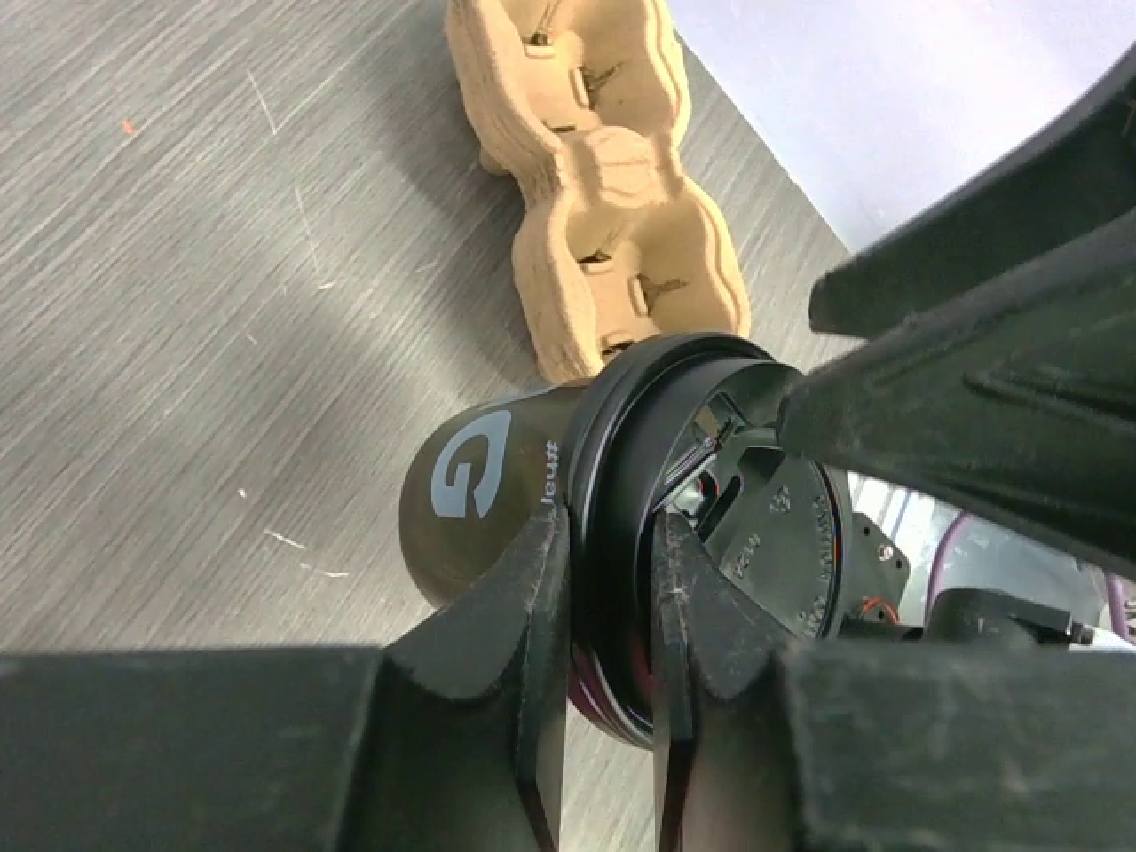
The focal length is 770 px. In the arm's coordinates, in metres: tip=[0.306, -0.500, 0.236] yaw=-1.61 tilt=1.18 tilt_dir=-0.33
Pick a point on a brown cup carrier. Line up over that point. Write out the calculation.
Brown cup carrier: at (570, 63)
Spot straight below the gripper: (319, 561)
Gap right in the image: about 0.089 m
Gap up in the image: about 0.248 m
Image right, in the arm's axes = (cos(yaw), sin(yaw)) = (cos(-1.61), sin(-1.61)) = (-0.039, -0.999)
Image up, in the arm's axes = (-sin(yaw), cos(yaw)) = (0.999, -0.039)
Move = gap right * image right + gap up * image up = 0.089 * (-0.039, -0.999) + 0.248 * (0.999, -0.039) = (0.244, -0.099) m
Target = tip + move = (0.306, -0.500) + (0.244, -0.099) = (0.550, -0.599) m
Length of the move = sqrt(0.244^2 + (-0.099)^2) = 0.263 m
Lined up already (within 0.02 m)? 0.263 >= 0.02, so no
